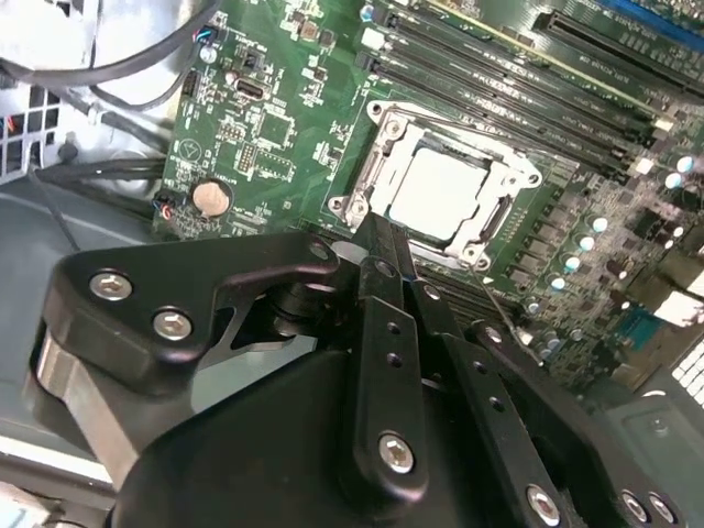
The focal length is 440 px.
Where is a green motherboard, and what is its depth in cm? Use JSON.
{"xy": [568, 90], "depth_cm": 21.8}
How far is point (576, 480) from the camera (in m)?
0.090
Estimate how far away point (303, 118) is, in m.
0.231
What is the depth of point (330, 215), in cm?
25.4
